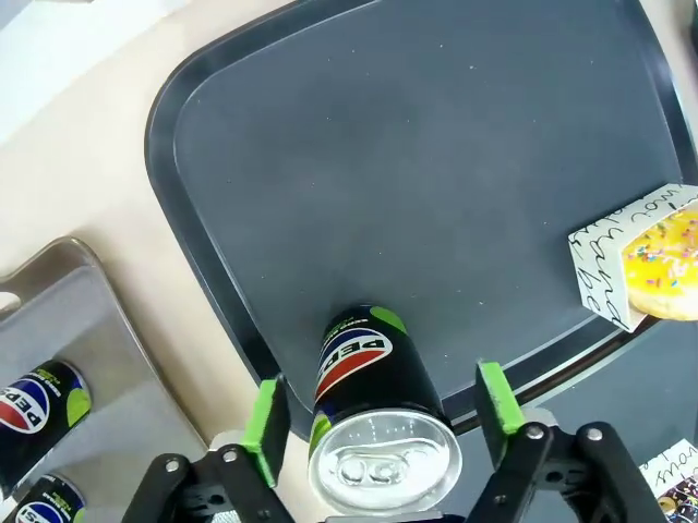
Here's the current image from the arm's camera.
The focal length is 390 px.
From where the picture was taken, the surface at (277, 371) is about 237 mm away.
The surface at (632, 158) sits 213 mm from the camera.
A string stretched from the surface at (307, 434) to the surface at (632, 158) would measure 290 mm.
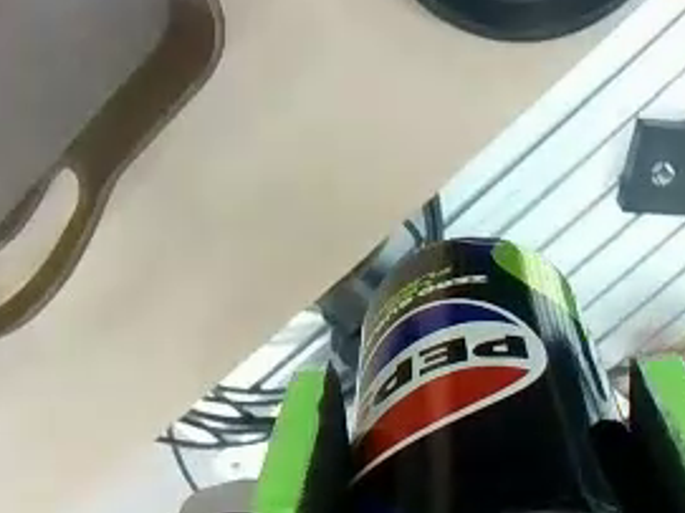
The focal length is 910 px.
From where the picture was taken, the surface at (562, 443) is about 118 mm away.
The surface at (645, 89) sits 532 mm from the camera.
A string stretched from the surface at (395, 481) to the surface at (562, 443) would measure 23 mm.
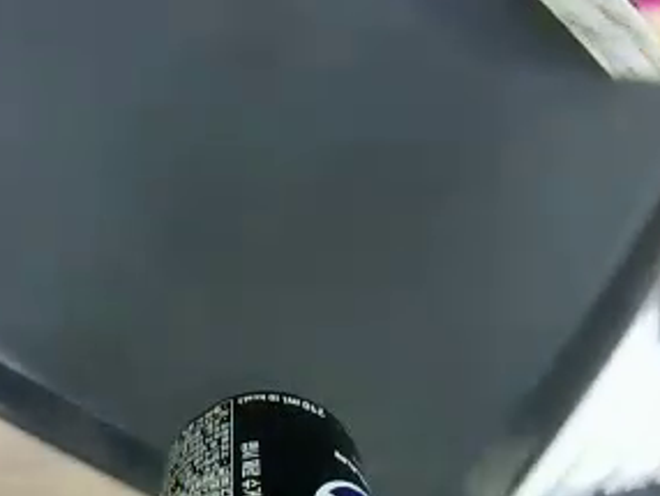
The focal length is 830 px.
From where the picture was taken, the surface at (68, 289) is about 262 mm away.
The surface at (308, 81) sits 263 mm from the camera.
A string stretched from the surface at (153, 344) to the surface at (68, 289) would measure 34 mm.
